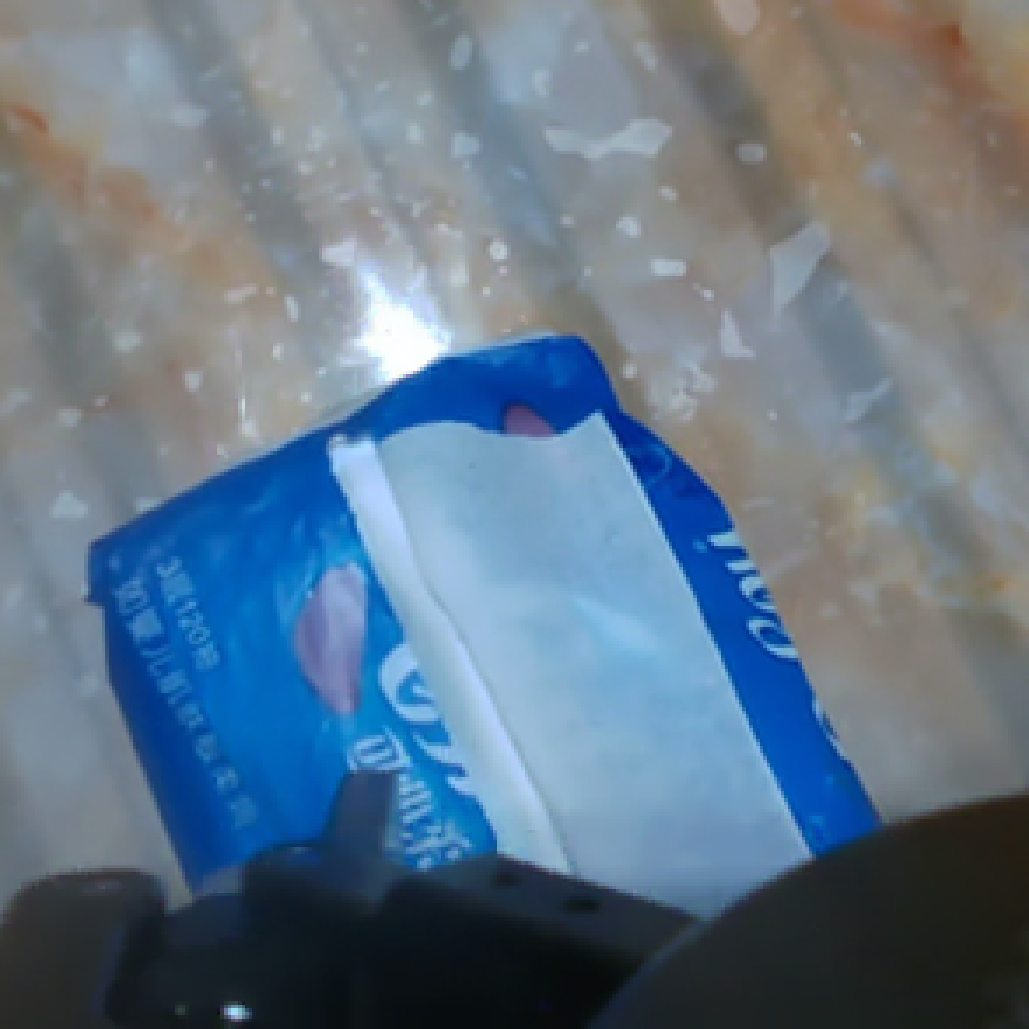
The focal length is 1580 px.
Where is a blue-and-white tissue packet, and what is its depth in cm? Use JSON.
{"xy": [446, 603], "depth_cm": 23.6}
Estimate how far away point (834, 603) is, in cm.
29.9
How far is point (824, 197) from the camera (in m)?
0.311
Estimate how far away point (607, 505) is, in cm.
25.0
